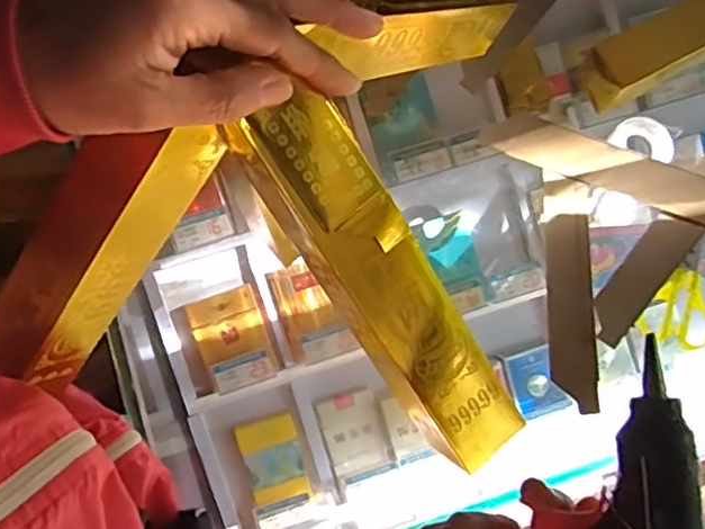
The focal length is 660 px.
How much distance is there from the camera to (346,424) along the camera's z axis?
25.29 inches

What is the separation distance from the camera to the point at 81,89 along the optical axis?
24.8cm

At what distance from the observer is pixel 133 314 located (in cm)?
60.5

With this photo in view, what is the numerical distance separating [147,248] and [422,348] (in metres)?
0.150

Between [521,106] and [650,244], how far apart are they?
0.477 feet

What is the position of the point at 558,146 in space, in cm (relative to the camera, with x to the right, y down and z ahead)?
(15.9, -9.1, 52.1)

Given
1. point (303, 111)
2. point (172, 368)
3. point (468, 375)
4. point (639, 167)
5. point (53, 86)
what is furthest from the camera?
point (172, 368)

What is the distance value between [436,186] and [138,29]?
0.440 m

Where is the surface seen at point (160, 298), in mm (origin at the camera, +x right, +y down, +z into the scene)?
(-178, 32, 610)

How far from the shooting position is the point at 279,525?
24.39 inches

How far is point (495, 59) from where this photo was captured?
53.2 cm

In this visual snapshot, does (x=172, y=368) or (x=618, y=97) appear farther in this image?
(x=172, y=368)

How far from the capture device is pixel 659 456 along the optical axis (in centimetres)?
26.4

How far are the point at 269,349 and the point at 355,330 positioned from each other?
11.56 inches

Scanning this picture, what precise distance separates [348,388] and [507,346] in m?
0.166

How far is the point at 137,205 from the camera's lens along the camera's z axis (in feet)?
1.019

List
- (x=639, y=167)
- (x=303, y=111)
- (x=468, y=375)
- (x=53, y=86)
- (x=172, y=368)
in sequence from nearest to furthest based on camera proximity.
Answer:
(x=53, y=86)
(x=303, y=111)
(x=468, y=375)
(x=639, y=167)
(x=172, y=368)

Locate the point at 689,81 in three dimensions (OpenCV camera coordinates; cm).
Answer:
(32.6, -17.7, 65.4)

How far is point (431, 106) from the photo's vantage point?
64.5cm

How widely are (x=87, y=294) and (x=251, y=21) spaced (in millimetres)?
168

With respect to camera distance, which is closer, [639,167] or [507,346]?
[639,167]

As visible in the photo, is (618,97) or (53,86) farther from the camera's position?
(618,97)

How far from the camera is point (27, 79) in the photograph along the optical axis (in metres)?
0.245
